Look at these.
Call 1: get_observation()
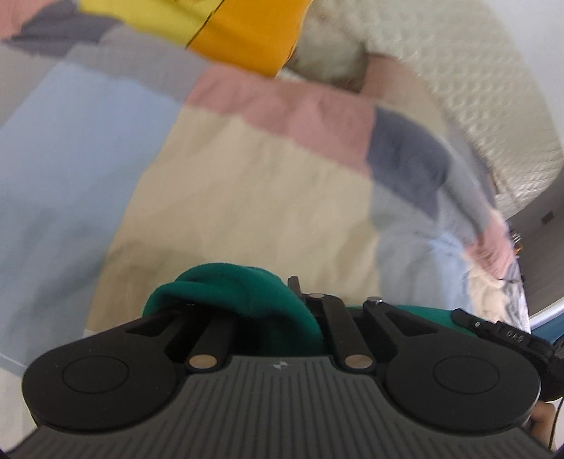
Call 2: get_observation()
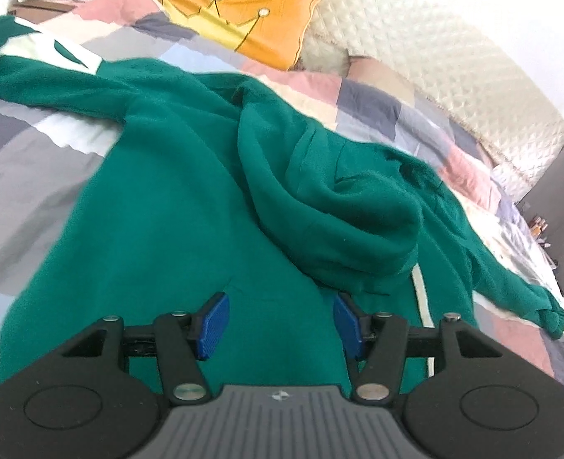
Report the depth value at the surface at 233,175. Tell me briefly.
That's 0.316m.
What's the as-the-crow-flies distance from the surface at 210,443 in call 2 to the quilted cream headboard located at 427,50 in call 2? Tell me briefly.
I get 1.200m.
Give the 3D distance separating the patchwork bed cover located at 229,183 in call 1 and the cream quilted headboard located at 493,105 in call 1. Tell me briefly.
roughly 0.765m
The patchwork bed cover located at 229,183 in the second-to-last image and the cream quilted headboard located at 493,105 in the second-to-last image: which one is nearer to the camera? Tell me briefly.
It's the patchwork bed cover.
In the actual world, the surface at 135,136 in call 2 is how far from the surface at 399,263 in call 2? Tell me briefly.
Roughly 0.277m.
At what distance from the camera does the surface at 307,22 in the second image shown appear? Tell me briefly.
About 0.824m from the camera.
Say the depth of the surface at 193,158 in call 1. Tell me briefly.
The camera is 0.164m from the surface at 193,158 in call 1.
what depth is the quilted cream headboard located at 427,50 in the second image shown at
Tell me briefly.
I'd estimate 0.880m.
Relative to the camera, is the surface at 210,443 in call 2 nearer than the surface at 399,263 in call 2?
yes
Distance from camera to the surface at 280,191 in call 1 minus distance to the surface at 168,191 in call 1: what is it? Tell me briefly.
About 0.043m.
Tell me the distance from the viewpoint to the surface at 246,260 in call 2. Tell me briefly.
It's 0.256m away.
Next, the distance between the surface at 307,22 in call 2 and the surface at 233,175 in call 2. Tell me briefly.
About 0.800m, straight-line.
